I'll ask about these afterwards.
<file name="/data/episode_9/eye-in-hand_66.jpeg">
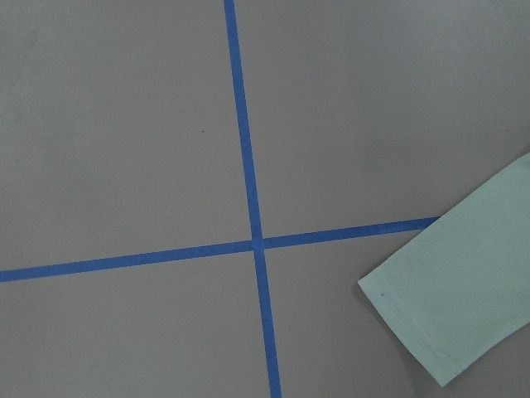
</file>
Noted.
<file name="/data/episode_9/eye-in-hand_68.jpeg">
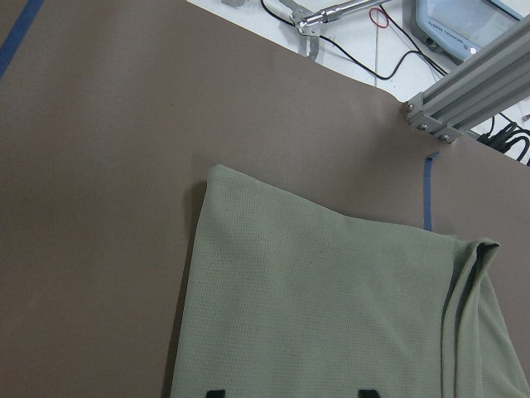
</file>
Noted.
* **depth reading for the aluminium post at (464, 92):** 0.380 m.
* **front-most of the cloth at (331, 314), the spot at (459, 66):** The cloth at (331, 314).
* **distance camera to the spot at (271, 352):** 0.283 m.
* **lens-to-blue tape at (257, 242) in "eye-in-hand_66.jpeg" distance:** 0.362 m.
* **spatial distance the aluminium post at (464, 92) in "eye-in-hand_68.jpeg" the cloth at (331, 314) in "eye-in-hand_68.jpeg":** 0.254 m.
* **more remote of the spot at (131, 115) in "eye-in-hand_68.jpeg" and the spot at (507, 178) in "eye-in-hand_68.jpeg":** The spot at (507, 178) in "eye-in-hand_68.jpeg".
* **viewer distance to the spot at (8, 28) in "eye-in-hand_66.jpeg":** 0.372 m.
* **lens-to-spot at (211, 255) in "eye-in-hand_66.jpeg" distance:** 0.360 m.
